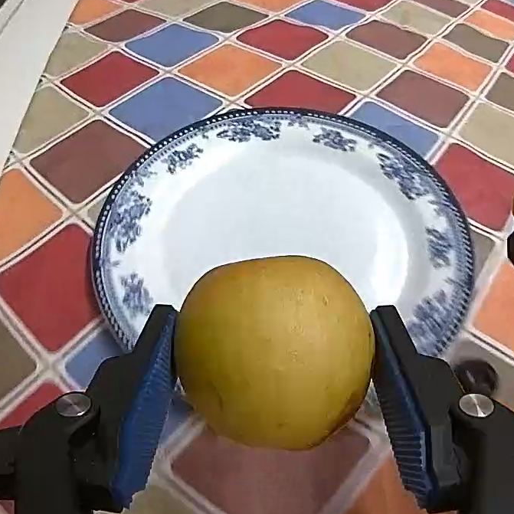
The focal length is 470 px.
With the gripper opened to 3 inches, will the yellow pear fit between the fingers? Reply YES or NO.

YES

Which is at less depth: the plate or the yellow pear?

The closer one is the yellow pear.

distance the plate located at x=201, y=166 and the yellow pear located at x=274, y=351
Answer in inches.

approx 8.9 inches

